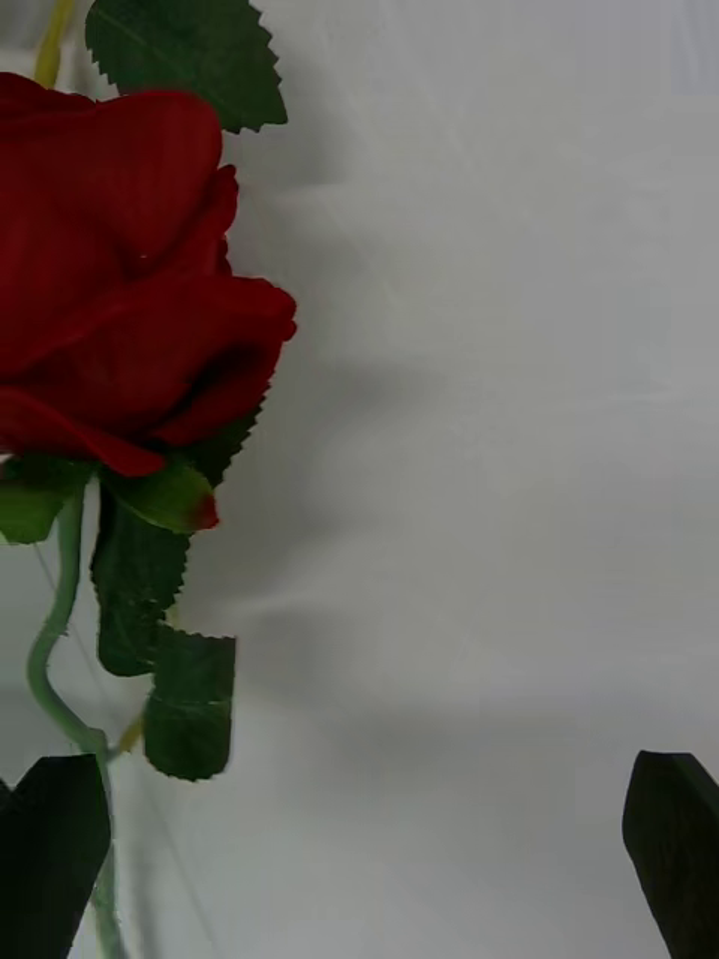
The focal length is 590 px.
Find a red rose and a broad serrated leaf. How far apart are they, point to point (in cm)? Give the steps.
Red rose: pixel (120, 307), depth ~ 8.9 cm
Broad serrated leaf: pixel (225, 54), depth ~ 10.6 cm
Offset in the image plane ~ 5.3 cm
Depth offset = 10.6 - 8.9 = 1.7 cm
Straight-line distance = sqrt(offset in the image plane**2 + depth offset**2) = sqrt(5.3**2 + 1.7**2) = 5.6 cm
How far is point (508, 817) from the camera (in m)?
0.181
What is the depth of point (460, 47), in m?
0.122
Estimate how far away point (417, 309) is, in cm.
13.8
